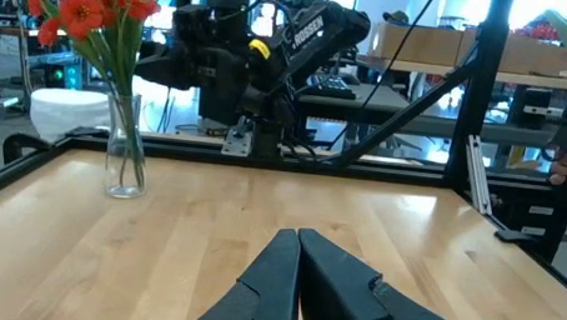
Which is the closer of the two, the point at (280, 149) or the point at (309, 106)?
The point at (280, 149)
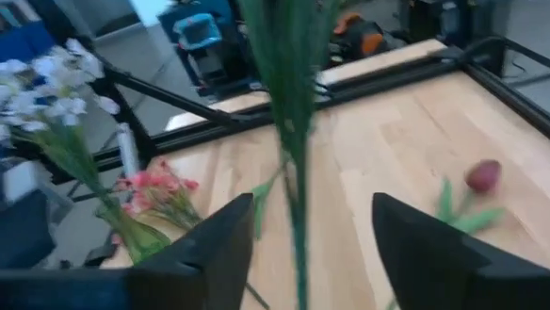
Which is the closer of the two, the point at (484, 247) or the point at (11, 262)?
The point at (484, 247)
